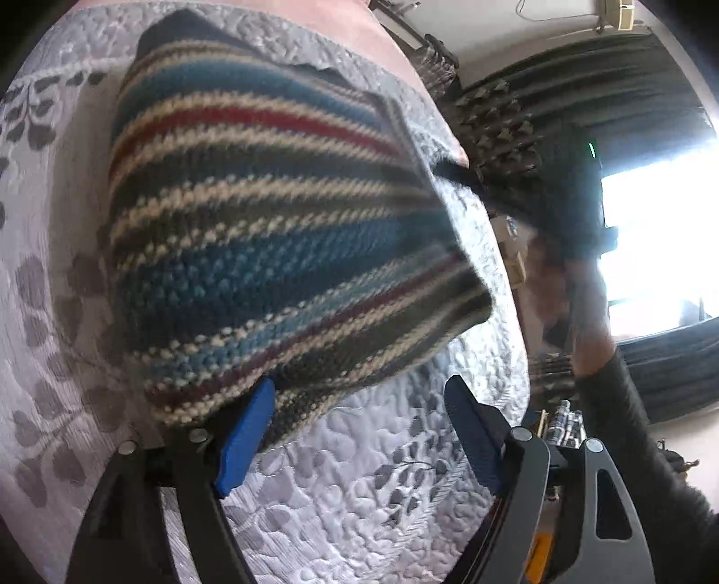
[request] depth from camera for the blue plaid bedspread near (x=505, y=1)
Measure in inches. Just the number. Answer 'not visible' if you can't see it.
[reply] not visible
[request] At which pixel can you see a grey quilted bedspread, and how far away, in inches? Answer 'not visible' if you can't see it.
[reply] (x=360, y=494), 6.5 inches
[request] camera to pixel (x=493, y=126) distance pls
Measure in inches. Just the number.
[reply] 66.0
[request] depth from camera for pixel (x=170, y=332)
Measure in inches. Just the number.
[reply] 3.7
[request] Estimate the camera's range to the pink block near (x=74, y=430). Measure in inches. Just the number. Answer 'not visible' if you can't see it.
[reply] not visible
